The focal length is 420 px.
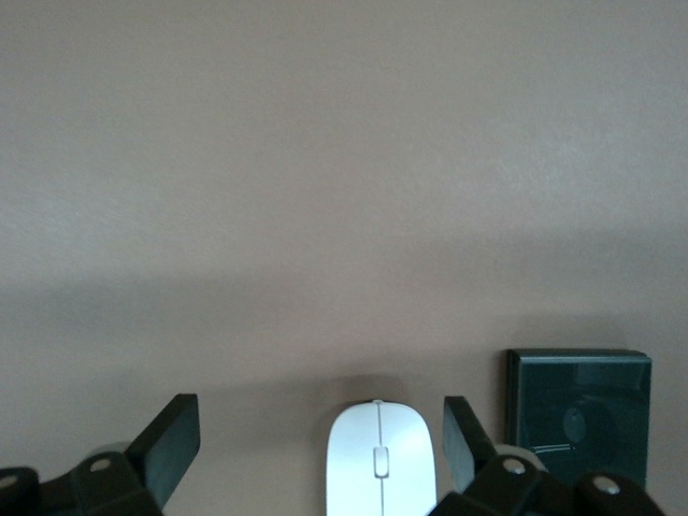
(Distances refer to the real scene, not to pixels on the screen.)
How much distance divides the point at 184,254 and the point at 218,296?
0.096ft

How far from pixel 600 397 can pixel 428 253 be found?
0.119 metres

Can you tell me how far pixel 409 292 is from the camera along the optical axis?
22.8 centimetres

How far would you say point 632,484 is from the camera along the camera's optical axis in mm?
98

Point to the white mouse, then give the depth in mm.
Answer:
(380,464), 215 mm

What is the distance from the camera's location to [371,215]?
0.225m

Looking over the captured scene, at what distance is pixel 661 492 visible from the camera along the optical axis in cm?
23.7

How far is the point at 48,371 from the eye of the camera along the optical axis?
0.746 feet

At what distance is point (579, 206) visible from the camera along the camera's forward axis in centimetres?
22.7

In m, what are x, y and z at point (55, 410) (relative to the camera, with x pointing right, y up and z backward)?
(-0.162, -0.082, -0.229)

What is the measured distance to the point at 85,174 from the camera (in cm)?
22.2

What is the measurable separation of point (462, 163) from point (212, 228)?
0.140 meters

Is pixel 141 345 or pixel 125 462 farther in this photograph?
pixel 141 345

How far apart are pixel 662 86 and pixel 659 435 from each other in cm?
19.5

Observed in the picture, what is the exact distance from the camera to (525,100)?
0.223 metres

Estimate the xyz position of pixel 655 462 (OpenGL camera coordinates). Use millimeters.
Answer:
(176, -114, -236)

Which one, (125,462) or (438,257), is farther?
(438,257)
